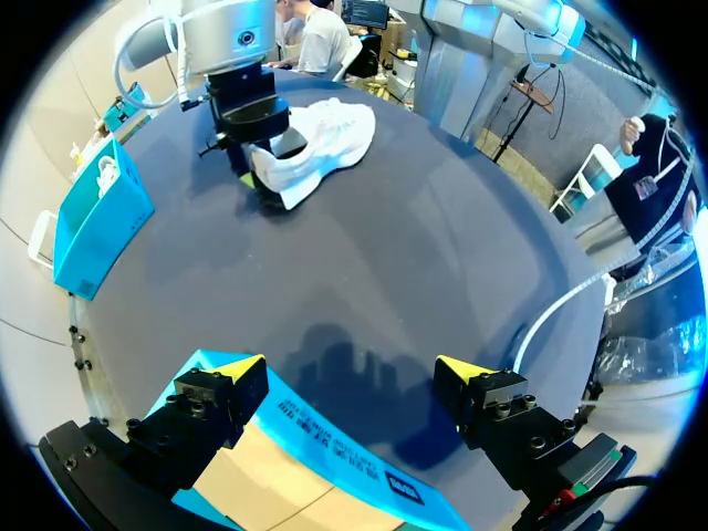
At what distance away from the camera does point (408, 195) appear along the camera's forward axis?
0.403 m

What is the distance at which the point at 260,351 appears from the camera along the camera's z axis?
29.8 cm

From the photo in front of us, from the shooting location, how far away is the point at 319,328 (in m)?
0.315

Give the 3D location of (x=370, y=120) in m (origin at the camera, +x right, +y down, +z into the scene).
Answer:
(0.037, -0.308, 0.406)

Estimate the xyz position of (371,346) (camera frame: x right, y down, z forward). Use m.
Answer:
(0.026, 0.104, 0.309)

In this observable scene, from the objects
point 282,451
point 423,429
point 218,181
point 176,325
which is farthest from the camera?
point 218,181

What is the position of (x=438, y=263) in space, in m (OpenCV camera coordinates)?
(0.139, -0.011, 0.358)

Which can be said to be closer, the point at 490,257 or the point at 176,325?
the point at 176,325

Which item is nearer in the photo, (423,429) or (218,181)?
(423,429)

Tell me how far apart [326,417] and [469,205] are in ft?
1.448

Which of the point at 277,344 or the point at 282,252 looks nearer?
the point at 277,344

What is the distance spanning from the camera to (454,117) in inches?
27.32

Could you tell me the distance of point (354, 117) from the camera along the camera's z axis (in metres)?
0.374

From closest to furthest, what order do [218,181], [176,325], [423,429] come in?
[423,429] → [176,325] → [218,181]

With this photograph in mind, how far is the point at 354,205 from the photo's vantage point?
389 mm

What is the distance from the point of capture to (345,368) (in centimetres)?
29.7

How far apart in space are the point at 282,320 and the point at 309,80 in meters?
0.752

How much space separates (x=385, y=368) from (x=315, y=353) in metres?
0.098

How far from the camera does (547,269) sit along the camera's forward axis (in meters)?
0.369

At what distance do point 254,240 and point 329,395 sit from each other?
26.3cm

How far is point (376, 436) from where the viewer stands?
0.862ft

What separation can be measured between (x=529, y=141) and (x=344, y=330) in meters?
2.422

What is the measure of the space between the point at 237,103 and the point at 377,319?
1.073ft
